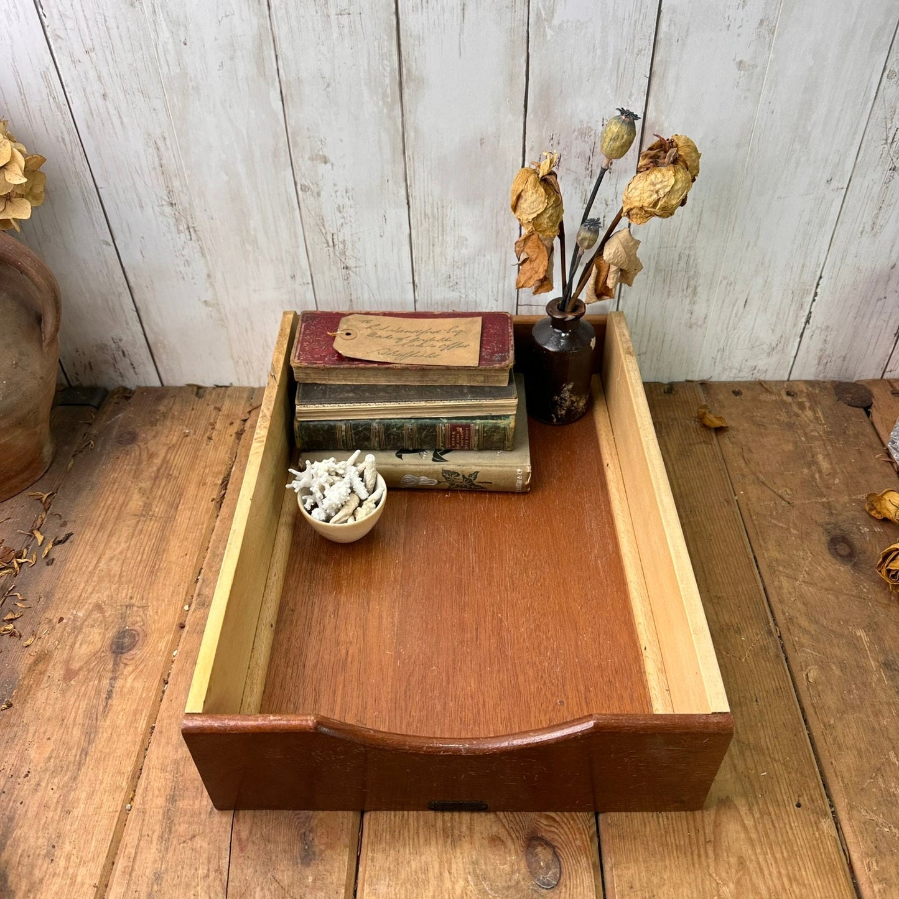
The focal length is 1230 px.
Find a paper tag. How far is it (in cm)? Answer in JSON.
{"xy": [410, 340], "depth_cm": 95.2}
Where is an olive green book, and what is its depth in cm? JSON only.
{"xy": [455, 463], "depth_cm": 94.7}
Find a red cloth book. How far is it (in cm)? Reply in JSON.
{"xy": [363, 371], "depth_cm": 93.6}
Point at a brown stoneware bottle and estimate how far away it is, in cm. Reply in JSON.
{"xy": [560, 365], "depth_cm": 96.6}
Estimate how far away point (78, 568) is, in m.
0.94
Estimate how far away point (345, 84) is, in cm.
90.9
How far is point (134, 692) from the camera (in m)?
0.87
